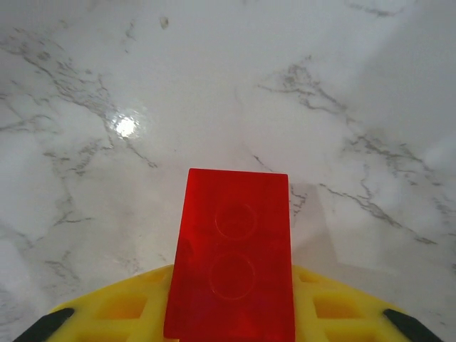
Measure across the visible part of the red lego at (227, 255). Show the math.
Real size ~ 3.1 cm
Edges: (176, 255), (290, 255)
Size in the image = 290 - 176 = 114 px
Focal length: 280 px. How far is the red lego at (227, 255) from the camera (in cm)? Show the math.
Depth = focal length * real size / size in the image = 280 * 3.1 / 114 = 7.6 cm
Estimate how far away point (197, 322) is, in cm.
6.7
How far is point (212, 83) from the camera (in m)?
0.12
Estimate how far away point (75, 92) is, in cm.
12.3
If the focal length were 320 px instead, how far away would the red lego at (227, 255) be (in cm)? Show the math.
Depth = focal length * real size / size in the image = 320 * 3.1 / 114 = 8.7 cm
